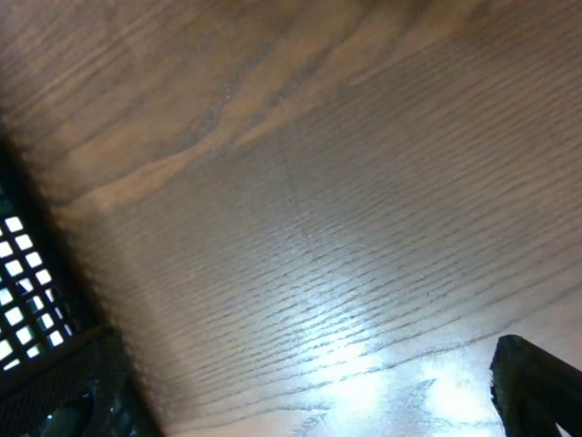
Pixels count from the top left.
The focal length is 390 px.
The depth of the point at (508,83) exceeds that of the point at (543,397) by 118 mm.
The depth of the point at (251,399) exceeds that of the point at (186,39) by 54 mm.
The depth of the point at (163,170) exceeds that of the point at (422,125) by 35 mm.
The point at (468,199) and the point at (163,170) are 178 mm apart.
